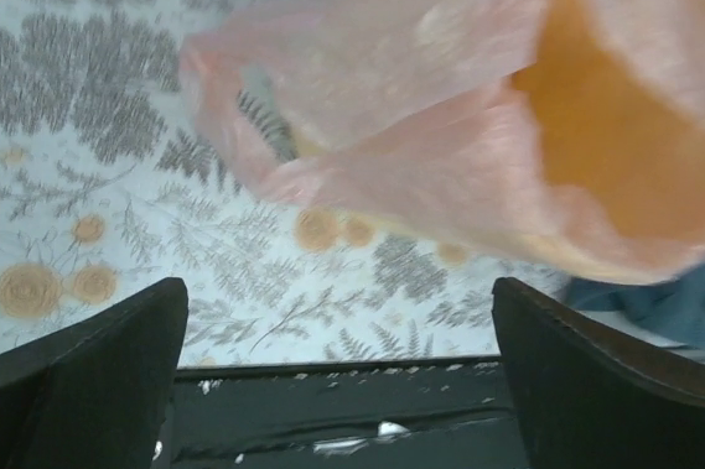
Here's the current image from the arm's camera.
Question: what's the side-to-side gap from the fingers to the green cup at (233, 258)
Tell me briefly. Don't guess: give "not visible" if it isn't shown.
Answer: not visible

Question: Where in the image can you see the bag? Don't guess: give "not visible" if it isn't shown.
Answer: (405, 74)

